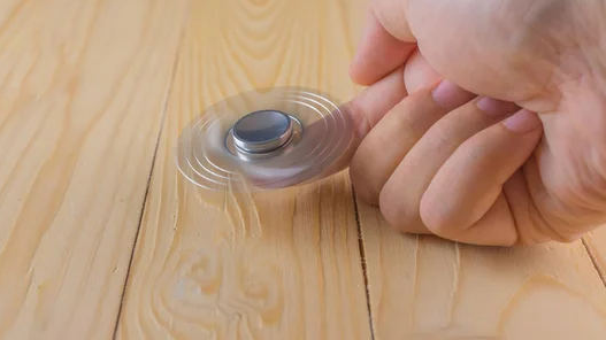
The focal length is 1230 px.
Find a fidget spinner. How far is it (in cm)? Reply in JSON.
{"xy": [266, 140], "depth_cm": 45.8}
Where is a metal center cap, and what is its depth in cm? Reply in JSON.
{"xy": [262, 131], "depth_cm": 46.4}
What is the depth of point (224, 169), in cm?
45.8
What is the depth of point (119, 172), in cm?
46.8
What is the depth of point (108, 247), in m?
0.43
